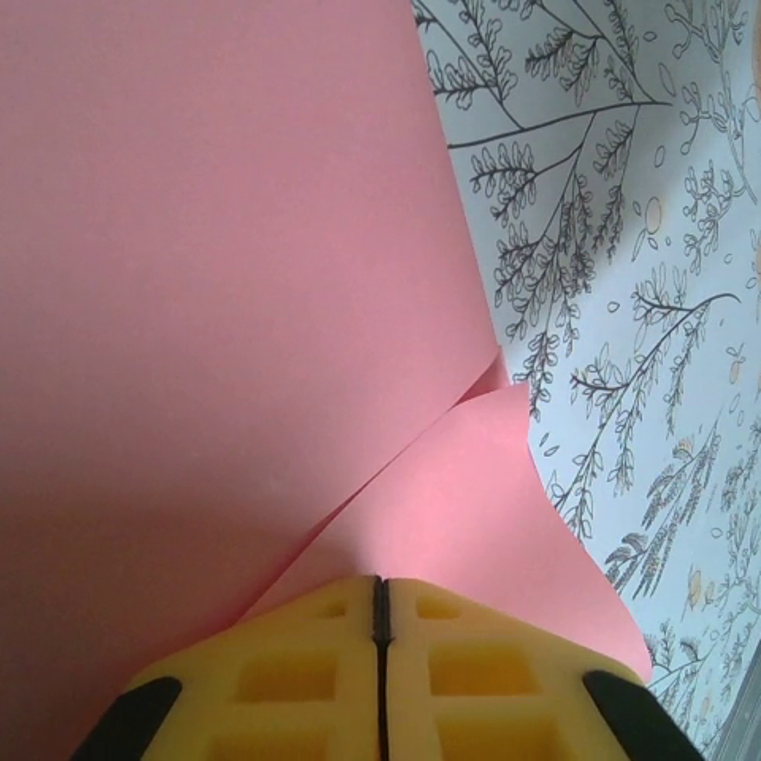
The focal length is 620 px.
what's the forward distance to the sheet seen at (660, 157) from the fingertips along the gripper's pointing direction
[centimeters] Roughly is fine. 9 cm
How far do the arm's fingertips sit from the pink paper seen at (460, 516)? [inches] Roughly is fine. 1 in
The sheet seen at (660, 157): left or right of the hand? right
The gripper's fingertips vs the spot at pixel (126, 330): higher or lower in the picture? lower
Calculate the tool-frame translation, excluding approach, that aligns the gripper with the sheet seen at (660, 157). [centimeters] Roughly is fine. right by 7 cm, up by 6 cm
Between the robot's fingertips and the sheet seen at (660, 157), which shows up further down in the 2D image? the robot's fingertips
